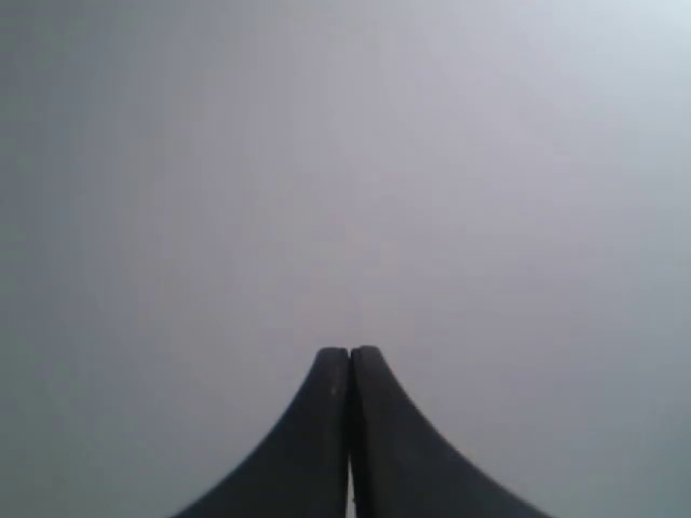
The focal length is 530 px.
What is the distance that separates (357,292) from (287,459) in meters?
0.351

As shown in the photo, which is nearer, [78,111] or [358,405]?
[358,405]

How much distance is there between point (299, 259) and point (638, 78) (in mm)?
296

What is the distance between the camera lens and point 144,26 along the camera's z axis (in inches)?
16.72

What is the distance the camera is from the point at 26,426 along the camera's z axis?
1.440ft

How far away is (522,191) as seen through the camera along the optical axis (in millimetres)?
416

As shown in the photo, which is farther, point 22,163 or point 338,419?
point 22,163

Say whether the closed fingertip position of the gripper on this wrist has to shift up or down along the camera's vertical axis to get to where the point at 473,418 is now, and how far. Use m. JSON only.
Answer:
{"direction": "down", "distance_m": 0.109}

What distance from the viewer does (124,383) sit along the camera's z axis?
1.424 ft

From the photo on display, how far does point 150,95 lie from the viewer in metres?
0.427

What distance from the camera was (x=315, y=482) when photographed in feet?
0.221

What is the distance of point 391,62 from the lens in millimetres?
418

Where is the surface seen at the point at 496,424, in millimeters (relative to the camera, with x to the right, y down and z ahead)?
(120, 148, 423)

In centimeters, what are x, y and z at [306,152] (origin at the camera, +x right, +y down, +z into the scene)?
(-3.0, -6.8, 42.2)

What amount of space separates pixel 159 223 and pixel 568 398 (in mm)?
352

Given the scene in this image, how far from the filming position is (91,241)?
0.432 m

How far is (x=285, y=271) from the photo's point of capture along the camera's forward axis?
0.426m

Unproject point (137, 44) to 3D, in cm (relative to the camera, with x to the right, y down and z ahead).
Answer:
(-16.3, -15.3, 42.6)

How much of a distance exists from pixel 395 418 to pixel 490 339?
357mm

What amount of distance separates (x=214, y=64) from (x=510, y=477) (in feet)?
1.318

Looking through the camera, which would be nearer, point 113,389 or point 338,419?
point 338,419

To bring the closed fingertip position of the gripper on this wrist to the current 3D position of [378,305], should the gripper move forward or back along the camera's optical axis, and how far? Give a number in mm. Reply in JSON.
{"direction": "forward", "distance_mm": 303}

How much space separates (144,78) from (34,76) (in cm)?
8.9

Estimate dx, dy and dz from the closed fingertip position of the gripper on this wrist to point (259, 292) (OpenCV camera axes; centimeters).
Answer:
(-6.9, 1.1, 30.7)

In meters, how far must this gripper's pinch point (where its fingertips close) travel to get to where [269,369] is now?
0.322
